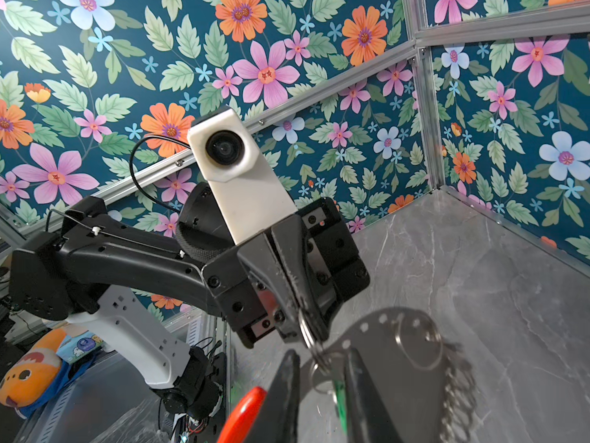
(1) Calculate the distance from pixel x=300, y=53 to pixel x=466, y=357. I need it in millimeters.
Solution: about 671mm
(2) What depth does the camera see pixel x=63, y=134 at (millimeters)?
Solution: about 600mm
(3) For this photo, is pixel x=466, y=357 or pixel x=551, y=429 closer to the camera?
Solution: pixel x=551, y=429
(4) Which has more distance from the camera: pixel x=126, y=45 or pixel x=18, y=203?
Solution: pixel x=18, y=203
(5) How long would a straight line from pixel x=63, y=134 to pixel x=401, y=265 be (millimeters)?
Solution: about 796mm
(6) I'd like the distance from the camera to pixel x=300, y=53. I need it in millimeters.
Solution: about 605mm
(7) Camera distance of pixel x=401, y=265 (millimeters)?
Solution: about 629mm
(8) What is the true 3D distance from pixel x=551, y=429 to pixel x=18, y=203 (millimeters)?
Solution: about 1040mm
